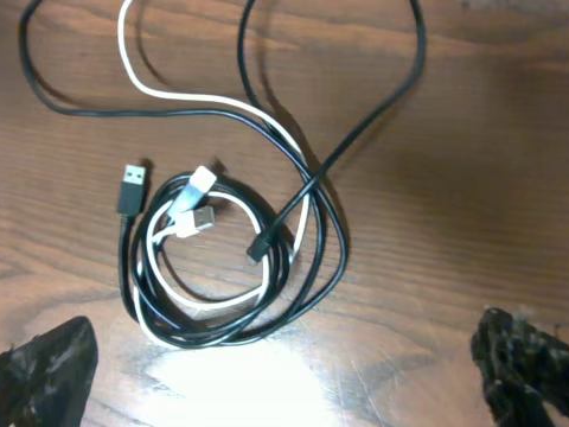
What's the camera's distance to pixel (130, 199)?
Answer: About 25.0 centimetres.
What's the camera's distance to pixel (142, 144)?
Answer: About 26.6 centimetres.
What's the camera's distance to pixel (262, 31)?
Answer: About 26.3 centimetres.
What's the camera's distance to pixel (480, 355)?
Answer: About 9.7 centimetres.
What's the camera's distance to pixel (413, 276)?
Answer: About 23.0 centimetres.
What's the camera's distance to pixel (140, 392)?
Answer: About 24.6 centimetres.
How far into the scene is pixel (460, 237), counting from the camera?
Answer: About 22.9 centimetres.
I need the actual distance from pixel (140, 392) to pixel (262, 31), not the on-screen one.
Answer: About 25.3 centimetres.
